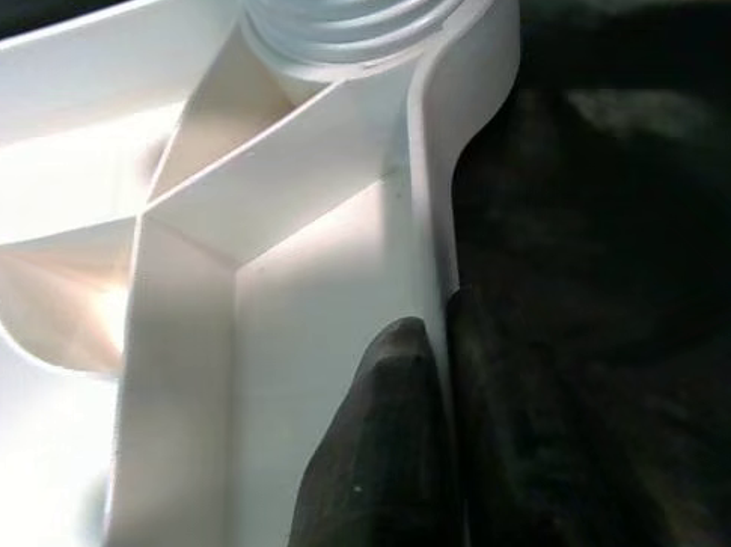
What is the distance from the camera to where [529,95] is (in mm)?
130

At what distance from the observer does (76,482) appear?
139 mm

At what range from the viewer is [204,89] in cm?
14.2

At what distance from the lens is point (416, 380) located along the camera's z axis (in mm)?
73

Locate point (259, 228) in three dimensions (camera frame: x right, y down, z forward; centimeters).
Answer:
(-2.5, -1.1, 14.4)

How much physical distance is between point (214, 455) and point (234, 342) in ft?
0.086

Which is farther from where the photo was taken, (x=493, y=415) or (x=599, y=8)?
(x=599, y=8)

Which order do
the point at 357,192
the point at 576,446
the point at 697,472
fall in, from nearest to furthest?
the point at 576,446, the point at 697,472, the point at 357,192

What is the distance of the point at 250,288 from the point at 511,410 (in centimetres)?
9.2

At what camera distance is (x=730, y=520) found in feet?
0.306

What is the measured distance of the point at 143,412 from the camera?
0.390 feet

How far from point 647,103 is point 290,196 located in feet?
0.256

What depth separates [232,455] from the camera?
130 mm

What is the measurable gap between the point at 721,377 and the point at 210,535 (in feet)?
0.319

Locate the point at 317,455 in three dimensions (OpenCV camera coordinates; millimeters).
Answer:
(-5, 21, 70)

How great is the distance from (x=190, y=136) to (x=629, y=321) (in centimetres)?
10.2

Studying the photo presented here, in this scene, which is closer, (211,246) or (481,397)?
(481,397)

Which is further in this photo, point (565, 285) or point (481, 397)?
point (565, 285)

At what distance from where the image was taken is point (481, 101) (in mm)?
124

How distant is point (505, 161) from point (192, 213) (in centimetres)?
6.9

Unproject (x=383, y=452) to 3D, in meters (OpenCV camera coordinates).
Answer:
(0.002, 0.018, 0.064)

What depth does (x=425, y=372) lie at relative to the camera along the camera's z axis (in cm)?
7.5

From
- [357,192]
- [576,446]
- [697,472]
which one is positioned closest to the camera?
[576,446]
